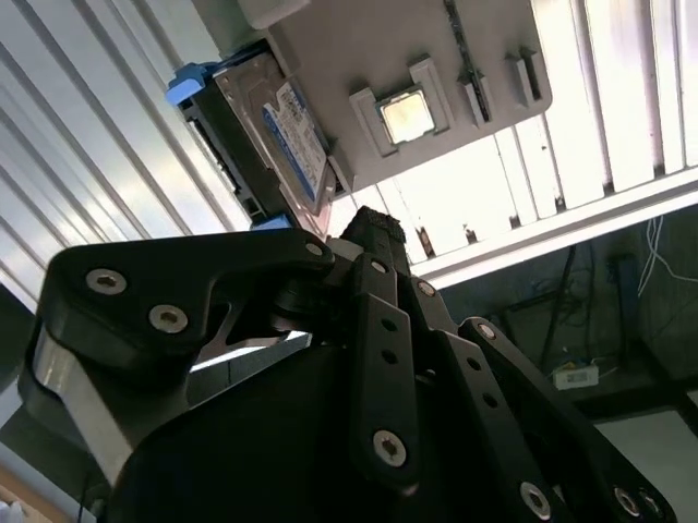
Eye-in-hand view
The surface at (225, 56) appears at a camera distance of 31.9 cm.
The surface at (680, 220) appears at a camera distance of 127.0 cm.
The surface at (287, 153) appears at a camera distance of 23.6 cm.
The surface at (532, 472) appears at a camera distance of 7.3 cm.
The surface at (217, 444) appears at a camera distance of 6.2 cm.
